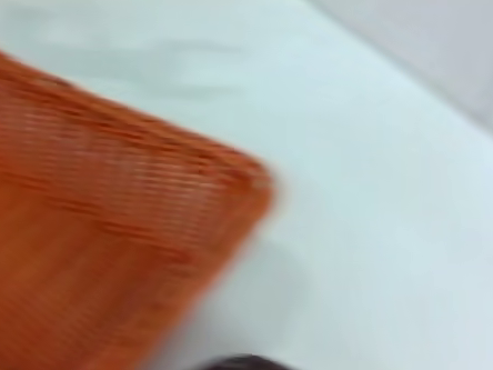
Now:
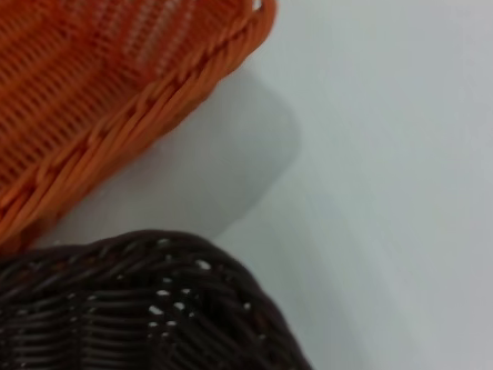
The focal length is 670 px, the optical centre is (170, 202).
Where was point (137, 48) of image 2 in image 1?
[169, 231]
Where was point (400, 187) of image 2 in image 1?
[399, 300]
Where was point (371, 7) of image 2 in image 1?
[338, 167]
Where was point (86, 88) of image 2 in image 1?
[135, 269]
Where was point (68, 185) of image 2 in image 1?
[156, 334]
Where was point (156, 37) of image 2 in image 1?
[183, 220]
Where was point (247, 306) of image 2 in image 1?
out of view
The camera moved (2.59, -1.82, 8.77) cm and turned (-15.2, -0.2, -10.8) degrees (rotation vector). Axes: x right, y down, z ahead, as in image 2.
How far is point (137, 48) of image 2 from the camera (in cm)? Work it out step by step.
Match in image 1: (169, 231)
Lens distortion: small
Without the rotation = (169, 231) rotated by (15.2, 0.2, 10.8) degrees = (183, 51)
Shift in x = 183 − 137 = 46 px
Pixels from centre = 183 − 170 = 13 px
Depth = (focal length × move right − pixels from centre × move ahead) ÷ shift = (670 × 2.59 − 13 × 8.77) ÷ 46 = (1735.3 − 114.01) ÷ 46 = 1621.29 ÷ 46 = 35.2 cm
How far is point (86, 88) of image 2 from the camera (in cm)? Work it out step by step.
Match in image 1: (135, 269)
Lens distortion: small
Without the rotation = (135, 269) rotated by (15.2, 0.2, 10.8) degrees = (142, 83)
Shift in x = 142 − 86 = 56 px
Pixels from centre = 142 − 170 = -28 px
Depth = (focal length × move right − pixels from centre × move ahead) ÷ shift = (670 × 2.59 − (-28) × 8.77) ÷ 56 = (1735.3 − (-245.56)) ÷ 56 = 1980.86 ÷ 56 = 35.4 cm
